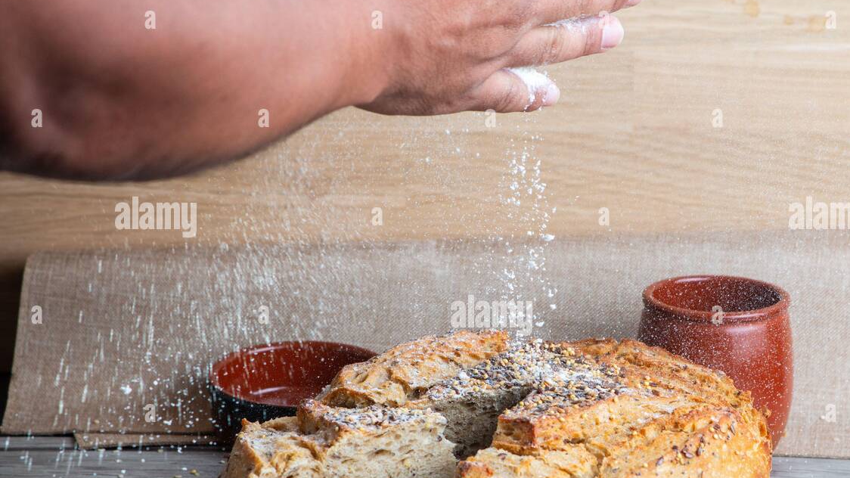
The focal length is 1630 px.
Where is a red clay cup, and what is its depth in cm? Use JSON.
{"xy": [728, 335], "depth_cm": 77.3}
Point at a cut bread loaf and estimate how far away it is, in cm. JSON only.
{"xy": [516, 469], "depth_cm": 66.0}
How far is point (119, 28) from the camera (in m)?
0.47
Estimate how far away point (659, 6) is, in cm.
89.5
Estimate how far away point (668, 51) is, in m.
0.90
